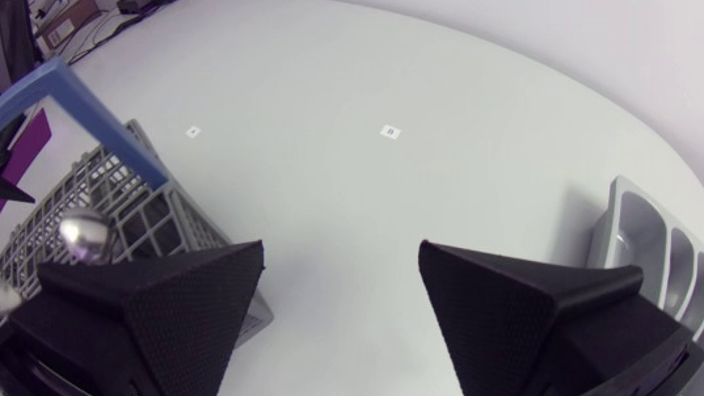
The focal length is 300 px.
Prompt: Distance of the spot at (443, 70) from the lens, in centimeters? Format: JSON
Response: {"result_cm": 35.4}

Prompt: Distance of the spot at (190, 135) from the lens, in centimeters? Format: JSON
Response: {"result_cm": 31.9}

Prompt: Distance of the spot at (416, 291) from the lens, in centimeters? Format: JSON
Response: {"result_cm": 22.2}

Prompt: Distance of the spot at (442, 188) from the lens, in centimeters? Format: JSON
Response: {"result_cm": 26.7}

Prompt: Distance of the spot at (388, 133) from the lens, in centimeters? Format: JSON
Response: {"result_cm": 30.3}

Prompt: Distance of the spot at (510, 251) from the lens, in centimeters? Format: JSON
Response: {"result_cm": 23.1}

